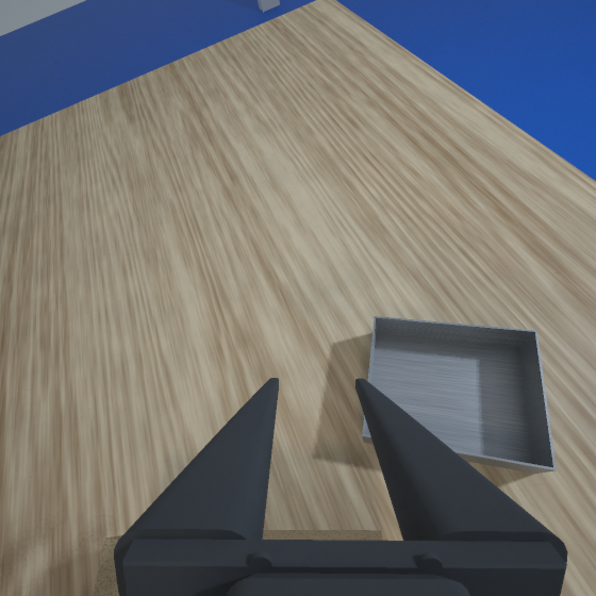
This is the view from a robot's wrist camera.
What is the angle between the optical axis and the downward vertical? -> 32°
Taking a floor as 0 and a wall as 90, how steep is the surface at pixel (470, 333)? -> 90°
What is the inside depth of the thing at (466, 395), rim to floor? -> 0.037 meters
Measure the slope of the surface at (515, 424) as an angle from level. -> 0°
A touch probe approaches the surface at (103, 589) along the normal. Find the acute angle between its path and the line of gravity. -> 0°
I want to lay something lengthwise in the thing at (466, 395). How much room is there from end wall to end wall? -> 0.138 meters
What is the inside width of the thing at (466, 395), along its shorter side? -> 0.110 meters
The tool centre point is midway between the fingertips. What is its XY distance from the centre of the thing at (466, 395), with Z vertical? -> 0.104 meters
